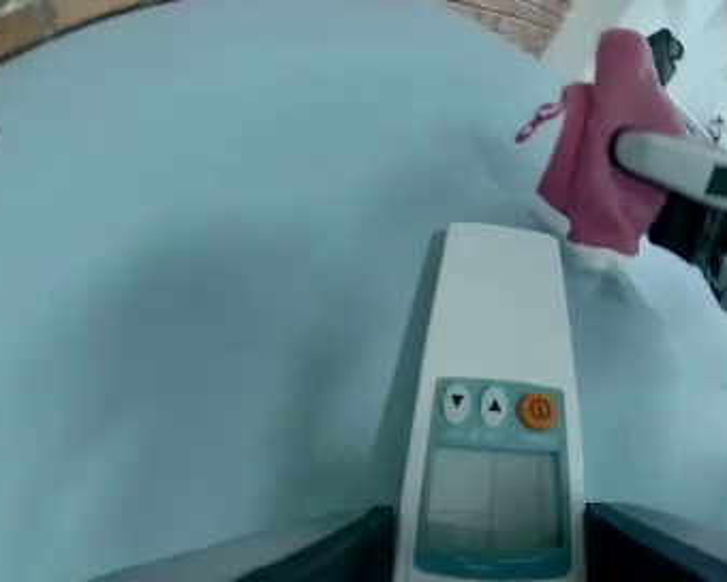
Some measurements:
In this image, the depth of the orange button near (539, 414) is roughly 82 mm.
The spot at (685, 407) and the orange button near (539, 414) are 166 mm apart.
Relative to the camera, the spot at (437, 60) sits at a depth of 332 mm.
The direct distance between the cloth near (593, 165) and the spot at (546, 555) works out to 192 mm.
The photo places the spot at (326, 110) at a depth of 221 mm.
